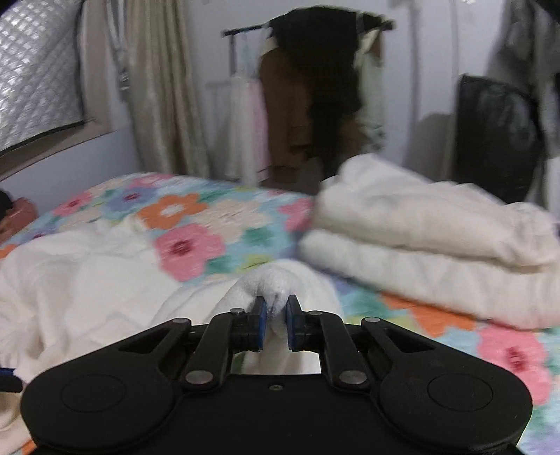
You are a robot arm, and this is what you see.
How far into the scene is the pale curtain @ (160, 88), counting from the camera? No need to be exact.
1.04 m

How far into the scene is the point at (232, 443), counting from the camera? No need to be exact.
0.04 m

How far into the scene is the point at (390, 303), counting from the camera? No need to be exact.
0.31 m

